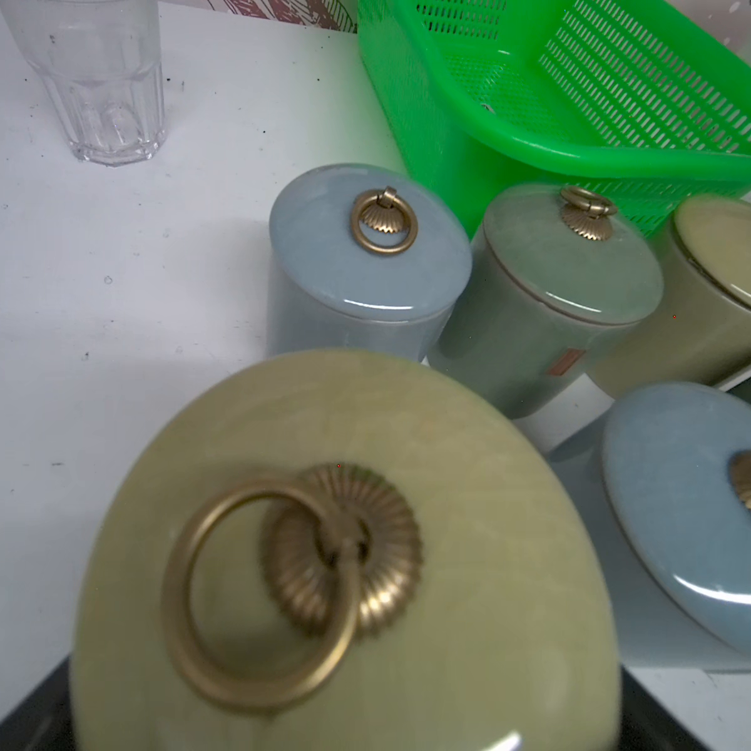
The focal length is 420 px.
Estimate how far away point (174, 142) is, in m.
0.31
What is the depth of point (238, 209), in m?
0.28
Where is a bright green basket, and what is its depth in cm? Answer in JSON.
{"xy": [593, 95], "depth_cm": 40.1}
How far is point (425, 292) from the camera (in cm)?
14.6
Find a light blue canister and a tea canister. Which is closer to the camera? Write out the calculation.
Light blue canister: pixel (368, 241), depth ≈ 14.1 cm
Tea canister: pixel (735, 549), depth ≈ 10.8 cm
Compare the depths: 10.8 < 14.1
Answer: tea canister
